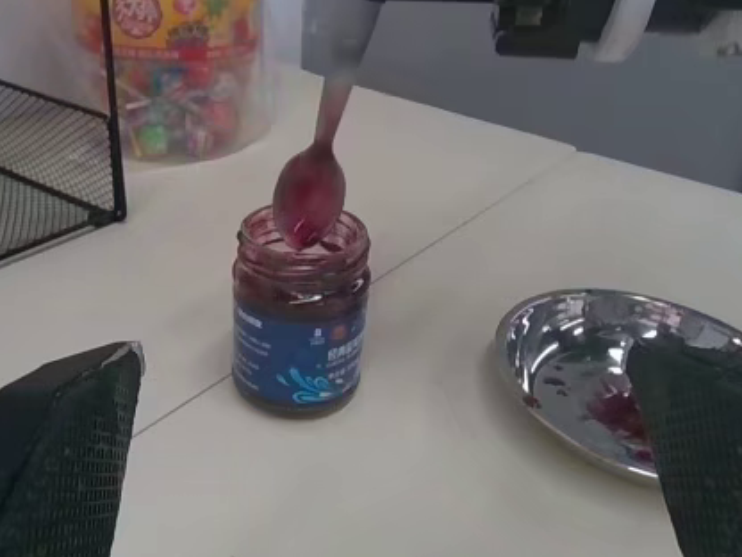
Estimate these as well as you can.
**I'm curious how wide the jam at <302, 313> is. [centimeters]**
Approximately 5.3 centimeters

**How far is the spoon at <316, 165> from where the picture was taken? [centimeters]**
Approximately 26.8 centimeters

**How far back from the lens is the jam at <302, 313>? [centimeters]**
Approximately 27.2 centimeters

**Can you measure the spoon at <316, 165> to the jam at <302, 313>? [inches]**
Approximately 2.2 inches

